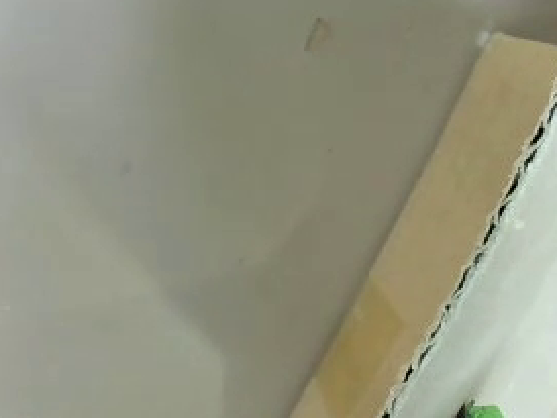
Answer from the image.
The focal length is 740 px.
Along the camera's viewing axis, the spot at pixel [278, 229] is 10.0 in out.
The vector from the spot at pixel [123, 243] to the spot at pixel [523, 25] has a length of 6.3 in.
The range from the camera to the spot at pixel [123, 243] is 9.8 in.
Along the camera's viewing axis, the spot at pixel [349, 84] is 9.6 in out.
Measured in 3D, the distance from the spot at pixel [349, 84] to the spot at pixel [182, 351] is 4.4 in.
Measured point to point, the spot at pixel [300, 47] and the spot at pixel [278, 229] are 2.4 in apart.
